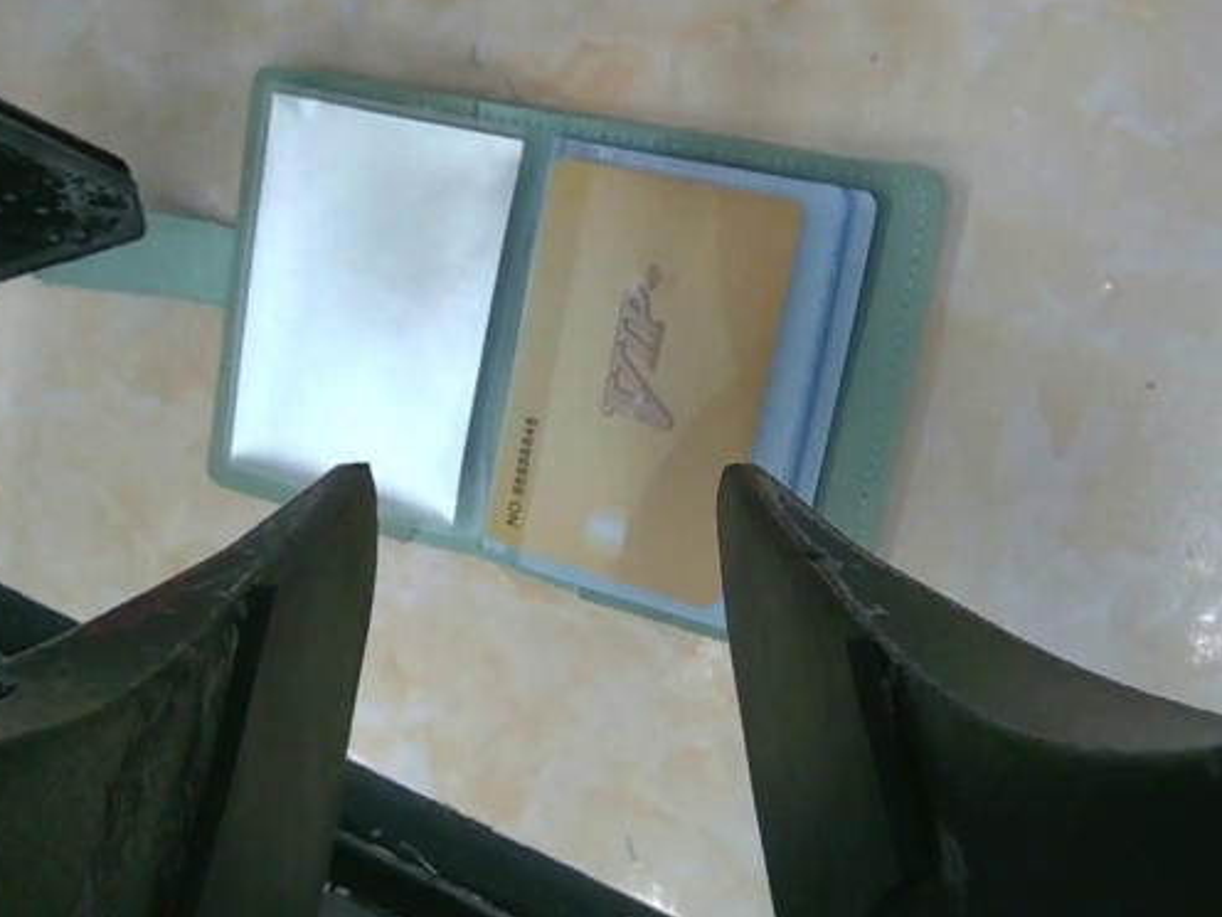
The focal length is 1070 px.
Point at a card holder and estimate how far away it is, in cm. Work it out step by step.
Position in the image: (395, 198)
Endpoints: (226, 306), (903, 413)
Size in the image = sqrt((903 - 226)^2 + (413 - 306)^2) = 685 px
Physical size: about 15.5 cm
Depth = focal length * physical size / size in the image = 1070 * 15.5 / 685 = 24.2 cm
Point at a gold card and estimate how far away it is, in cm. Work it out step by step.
Position in the image: (663, 252)
Endpoints: (597, 574), (679, 178)
Size in the image = sqrt((679 - 597)^2 + (574 - 178)^2) = 404 px
Physical size: about 8.6 cm
Depth = focal length * physical size / size in the image = 1070 * 8.6 / 404 = 22.8 cm
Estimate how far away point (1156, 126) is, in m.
0.195
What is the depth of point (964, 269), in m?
0.209
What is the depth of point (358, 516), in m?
0.130
